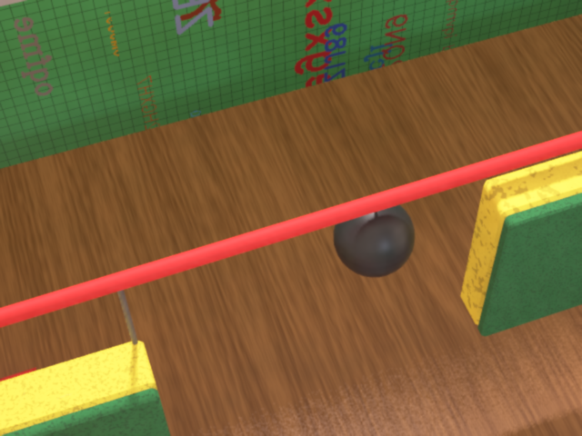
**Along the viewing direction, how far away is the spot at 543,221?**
Close to 439 mm.

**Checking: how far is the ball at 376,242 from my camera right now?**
Maybe 432 mm.

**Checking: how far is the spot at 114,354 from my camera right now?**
It's roughly 444 mm from the lens.

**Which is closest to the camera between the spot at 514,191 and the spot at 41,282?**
That's the spot at 514,191.

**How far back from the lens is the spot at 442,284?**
625 mm or so.

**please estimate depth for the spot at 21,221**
658 mm, roughly.

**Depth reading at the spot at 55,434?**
Estimated at 427 mm.

